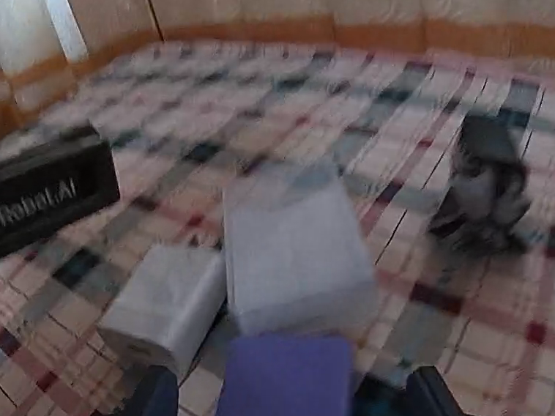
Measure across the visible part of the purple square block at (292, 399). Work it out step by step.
True size ≈ 4.0 cm
Edge pixels: (219, 391), (352, 406)
Apparent size = √((352 − 219)² + (406 − 391)²) = 134 px
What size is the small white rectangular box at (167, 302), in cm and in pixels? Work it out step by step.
True size ≈ 5.2 cm
Edge pixels: (136, 361), (197, 246)
Apparent size = √((197 − 136)² + (361 − 246)²) = 130 px
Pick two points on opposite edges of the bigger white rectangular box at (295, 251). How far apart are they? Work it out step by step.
True size ≈ 5.5 cm
Edge pixels: (223, 255), (368, 247)
Apparent size = √((368 − 223)² + (255 − 247)²) = 145 px
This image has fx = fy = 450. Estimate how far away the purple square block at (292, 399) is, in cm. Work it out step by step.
Distance from the camera = focal length × true size ÷ apparent size = 450 × 4.0 ÷ 134 = 13.4 cm
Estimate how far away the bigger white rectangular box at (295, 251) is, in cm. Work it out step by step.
Distance from the camera = focal length × true size ÷ apparent size = 450 × 5.5 ÷ 145 = 17.1 cm
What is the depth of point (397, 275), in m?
0.18
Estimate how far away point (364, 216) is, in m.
0.21
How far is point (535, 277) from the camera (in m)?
0.17
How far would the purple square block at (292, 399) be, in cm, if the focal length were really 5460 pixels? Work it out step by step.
Distance from the camera = focal length × true size ÷ apparent size = 5460 × 4.0 ÷ 134 = 163.0 cm
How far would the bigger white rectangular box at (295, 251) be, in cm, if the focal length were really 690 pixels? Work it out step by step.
Distance from the camera = focal length × true size ÷ apparent size = 690 × 5.5 ÷ 145 = 26.2 cm
